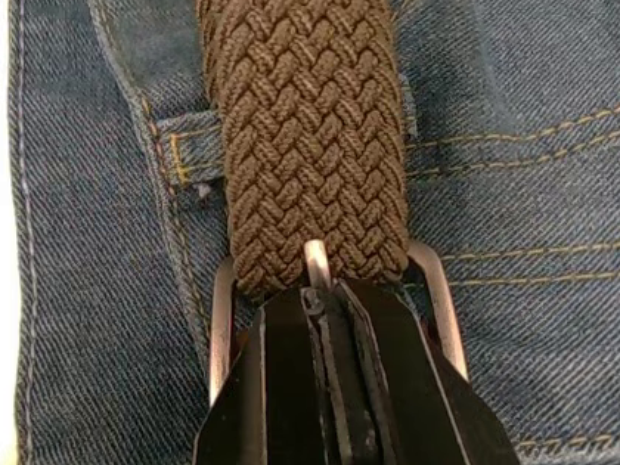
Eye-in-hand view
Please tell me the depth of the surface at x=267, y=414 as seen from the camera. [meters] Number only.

0.060

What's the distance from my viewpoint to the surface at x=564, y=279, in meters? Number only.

0.100

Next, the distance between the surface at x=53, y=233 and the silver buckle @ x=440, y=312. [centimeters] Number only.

7.0

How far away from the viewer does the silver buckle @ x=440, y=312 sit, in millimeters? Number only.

87

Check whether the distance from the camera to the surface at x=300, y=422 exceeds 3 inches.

No.

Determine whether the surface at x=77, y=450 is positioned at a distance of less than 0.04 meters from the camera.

No.

